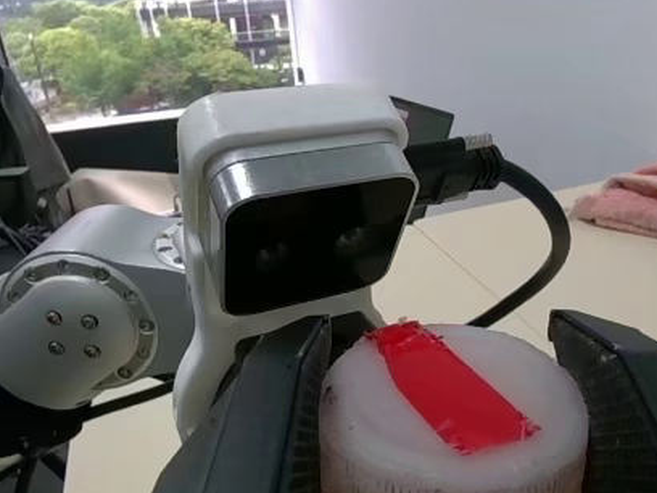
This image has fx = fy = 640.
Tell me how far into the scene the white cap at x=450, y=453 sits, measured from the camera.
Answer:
approximately 7.5cm
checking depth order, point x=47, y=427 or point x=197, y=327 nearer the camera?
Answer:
point x=197, y=327
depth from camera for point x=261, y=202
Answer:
approximately 12.6cm
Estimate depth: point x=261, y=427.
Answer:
approximately 6.7cm
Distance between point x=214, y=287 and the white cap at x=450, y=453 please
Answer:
approximately 8.6cm
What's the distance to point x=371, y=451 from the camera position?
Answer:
approximately 7.8cm
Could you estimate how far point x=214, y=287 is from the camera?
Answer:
approximately 14.9cm
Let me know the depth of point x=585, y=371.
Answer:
approximately 8.3cm
